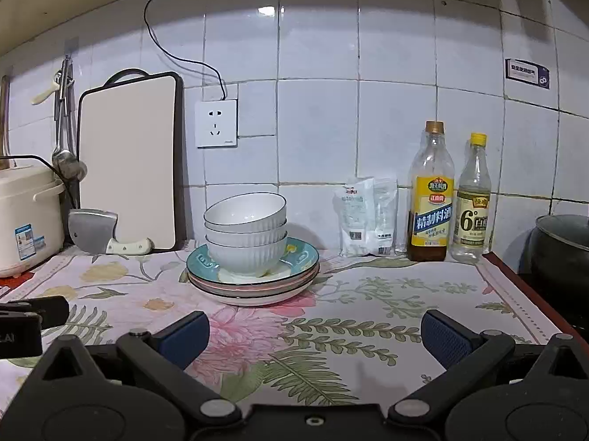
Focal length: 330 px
Counting pixel columns from the left edge, does the white packet at pixel <357, 215> sit in a lower-numbered column than the wall socket?
no
Claim one: the wall socket is bigger than the cutting board at pixel <131, 124>. Claim two: the cutting board at pixel <131, 124> is bigger than the wall socket. Which claim is true, claim two or claim one?
claim two
If arms enter from the left and right edges of the photo and the nearer arm always does the grasp, should the left arm take the cutting board at pixel <131, 124>?
yes
Suppose I rotate this shot 90° clockwise to make it portrait. Will the wall socket sit higher or lower in the frame than the white packet at pixel <357, 215>?
higher
Two boxes are each made to snugly fit one item, the cutting board at pixel <131, 124> or the wall socket. Which box is made for the wall socket, the bigger box or the smaller box?
the smaller box
